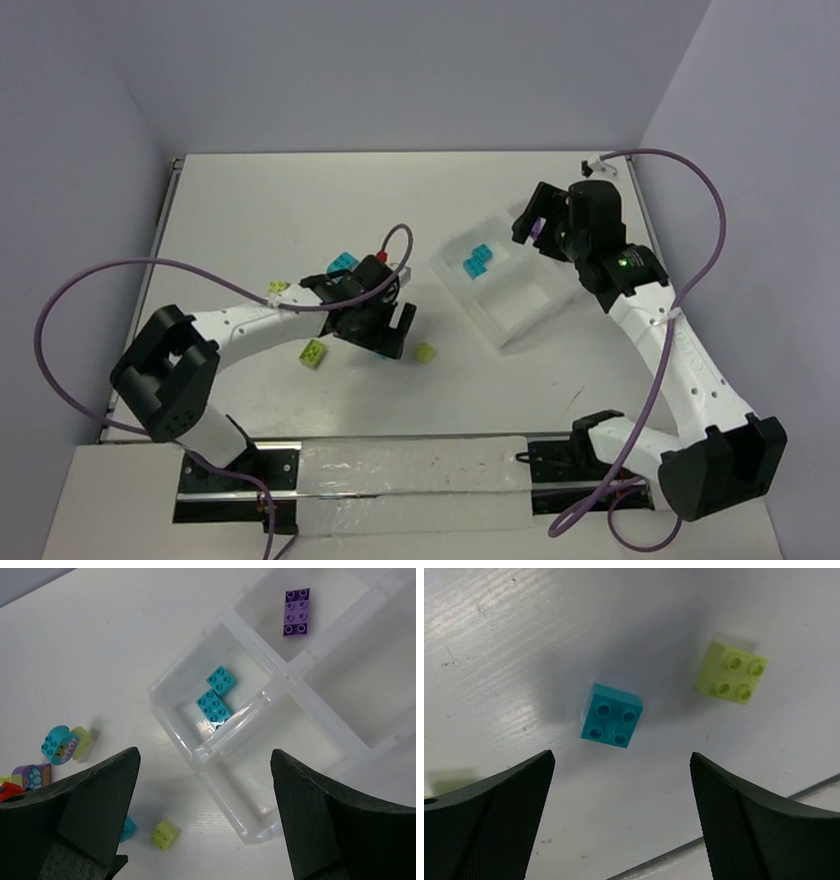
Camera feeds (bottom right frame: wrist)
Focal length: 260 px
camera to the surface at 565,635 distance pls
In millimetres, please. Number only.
147
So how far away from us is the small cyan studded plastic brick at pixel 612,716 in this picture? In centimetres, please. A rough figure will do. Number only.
16
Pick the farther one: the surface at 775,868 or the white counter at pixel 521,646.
white counter at pixel 521,646
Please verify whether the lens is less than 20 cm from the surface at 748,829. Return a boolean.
True
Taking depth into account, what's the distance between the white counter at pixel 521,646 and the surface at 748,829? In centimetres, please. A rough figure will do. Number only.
14
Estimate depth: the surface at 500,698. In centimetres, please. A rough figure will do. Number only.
16
